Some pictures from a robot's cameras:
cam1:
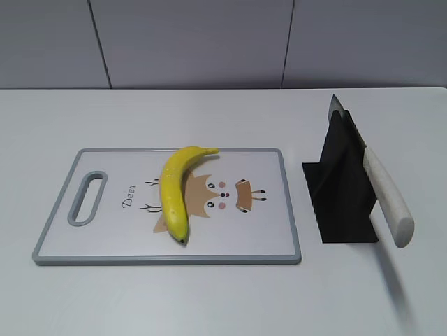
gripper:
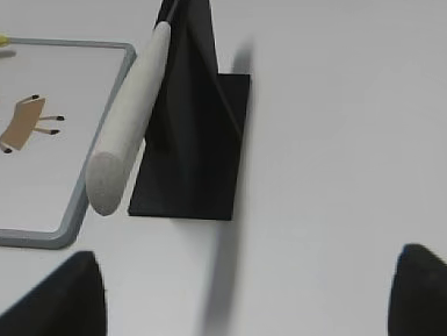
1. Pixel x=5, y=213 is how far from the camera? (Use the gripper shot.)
Around 428 millimeters.
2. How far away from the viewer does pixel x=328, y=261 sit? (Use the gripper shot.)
Depth: 385 millimeters.
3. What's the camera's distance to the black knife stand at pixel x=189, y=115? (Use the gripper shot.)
Estimated at 397 millimeters.
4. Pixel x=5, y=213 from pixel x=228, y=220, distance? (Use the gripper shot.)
Approximately 163 millimeters.
